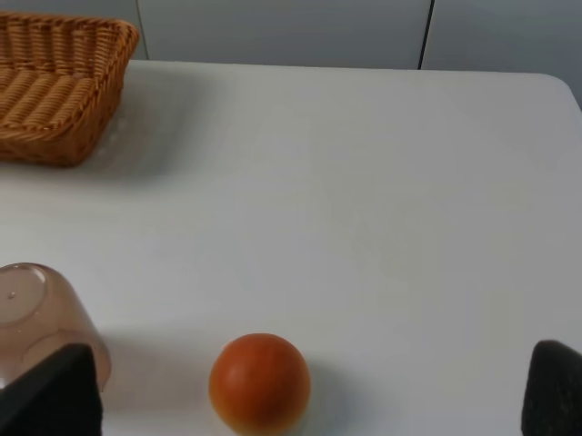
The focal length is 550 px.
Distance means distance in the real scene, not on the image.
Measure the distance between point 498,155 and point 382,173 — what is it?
123 mm

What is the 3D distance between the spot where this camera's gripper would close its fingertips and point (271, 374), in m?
0.224

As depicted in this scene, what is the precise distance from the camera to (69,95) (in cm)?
60.0

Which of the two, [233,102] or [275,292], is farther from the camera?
[233,102]

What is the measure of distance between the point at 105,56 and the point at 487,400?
511 millimetres

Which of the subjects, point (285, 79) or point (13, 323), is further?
point (285, 79)

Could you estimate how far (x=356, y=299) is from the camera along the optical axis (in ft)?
1.447

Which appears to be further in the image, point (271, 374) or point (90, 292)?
point (90, 292)

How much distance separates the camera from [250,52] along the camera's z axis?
29.31 inches

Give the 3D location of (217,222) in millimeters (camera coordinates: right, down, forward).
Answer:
(-65, 0, 495)

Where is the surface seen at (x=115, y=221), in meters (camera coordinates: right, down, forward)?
(-0.156, -0.001, 0.494)

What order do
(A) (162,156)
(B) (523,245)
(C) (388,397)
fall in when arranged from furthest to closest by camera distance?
(A) (162,156)
(B) (523,245)
(C) (388,397)

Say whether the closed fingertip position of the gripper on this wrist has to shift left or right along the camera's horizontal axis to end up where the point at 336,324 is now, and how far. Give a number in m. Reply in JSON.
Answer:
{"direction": "right", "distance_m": 0.031}

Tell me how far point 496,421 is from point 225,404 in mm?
186

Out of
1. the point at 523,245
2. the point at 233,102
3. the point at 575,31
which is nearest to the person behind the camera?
the point at 523,245

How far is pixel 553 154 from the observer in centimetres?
56.2

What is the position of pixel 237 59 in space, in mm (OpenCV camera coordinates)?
(-71, -223, 754)

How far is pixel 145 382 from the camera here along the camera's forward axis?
39.2 cm

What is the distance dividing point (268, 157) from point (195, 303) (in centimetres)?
18.4

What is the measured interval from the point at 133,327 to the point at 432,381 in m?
0.226

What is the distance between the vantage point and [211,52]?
74.9 centimetres

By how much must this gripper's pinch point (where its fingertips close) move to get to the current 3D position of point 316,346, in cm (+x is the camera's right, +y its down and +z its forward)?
(1.5, 6.3, 29.2)

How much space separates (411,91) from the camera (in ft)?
2.072

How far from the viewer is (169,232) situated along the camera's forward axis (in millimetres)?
487

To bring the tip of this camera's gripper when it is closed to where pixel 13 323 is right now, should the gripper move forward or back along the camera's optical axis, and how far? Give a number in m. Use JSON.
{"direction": "forward", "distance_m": 0.191}

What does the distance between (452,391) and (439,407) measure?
1.6 cm

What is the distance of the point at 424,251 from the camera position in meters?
0.475
